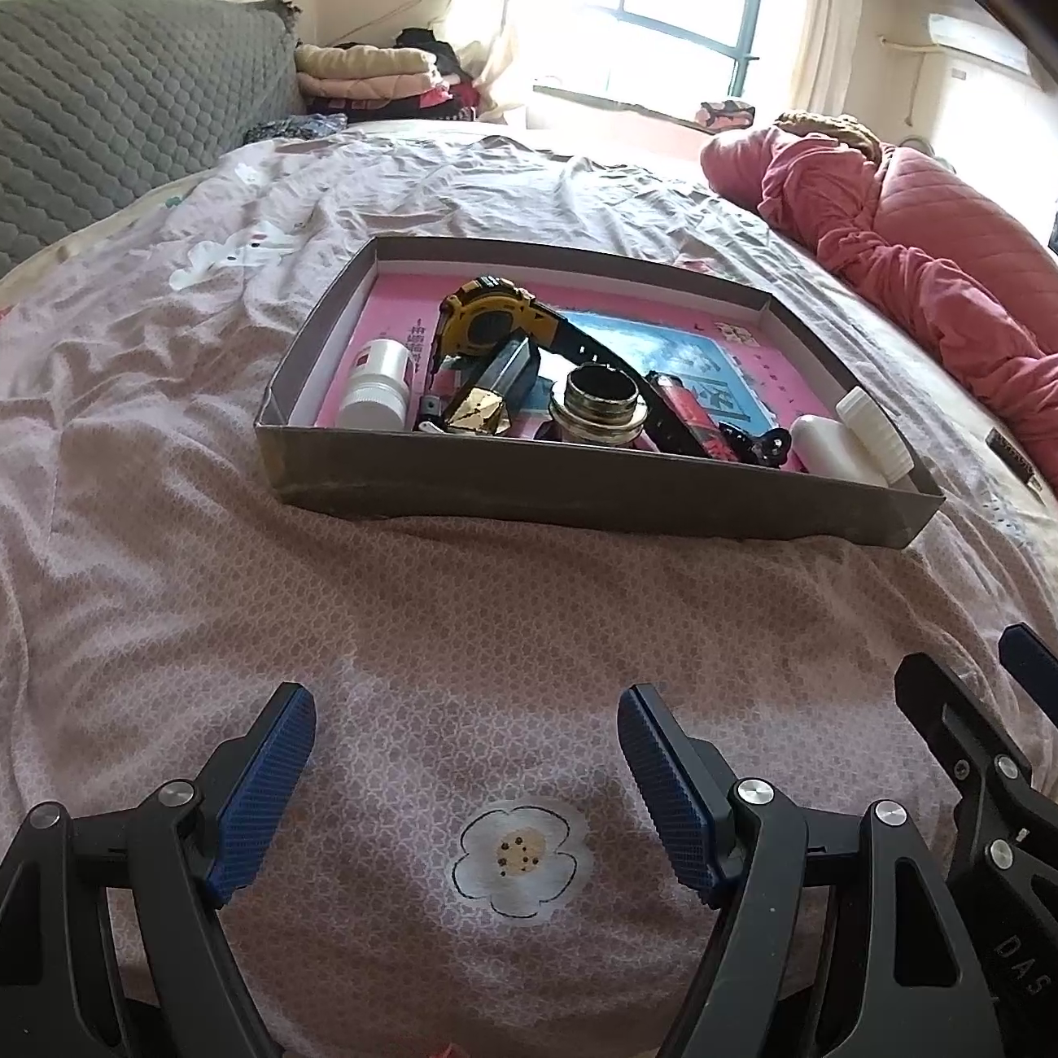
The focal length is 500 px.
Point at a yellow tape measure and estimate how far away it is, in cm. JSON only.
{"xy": [480, 314], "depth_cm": 21.0}
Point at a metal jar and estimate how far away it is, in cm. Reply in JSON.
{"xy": [598, 404], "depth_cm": 16.4}
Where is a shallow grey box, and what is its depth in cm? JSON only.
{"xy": [561, 497], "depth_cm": 16.8}
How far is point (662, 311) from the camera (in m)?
0.30
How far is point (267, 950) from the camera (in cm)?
9.1
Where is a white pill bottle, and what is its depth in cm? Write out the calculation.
Position in the image: (378, 383)
Edge pixels: (346, 381), (409, 388)
Apparent span = sqrt((409 - 346)**2 + (388 - 381)**2) = 63 px
Real span ~ 2.4 cm
Distance from the camera = focal length * real span / apparent span = 500 * 2.4 / 63 = 19.0 cm
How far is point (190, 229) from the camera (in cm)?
36.6
